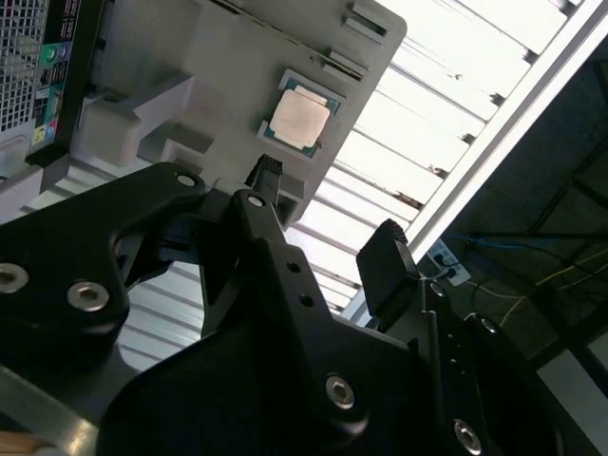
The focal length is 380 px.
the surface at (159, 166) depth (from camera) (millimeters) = 108
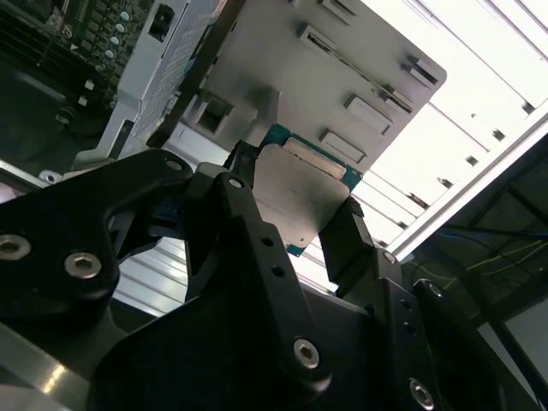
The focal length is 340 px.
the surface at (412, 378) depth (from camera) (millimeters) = 71
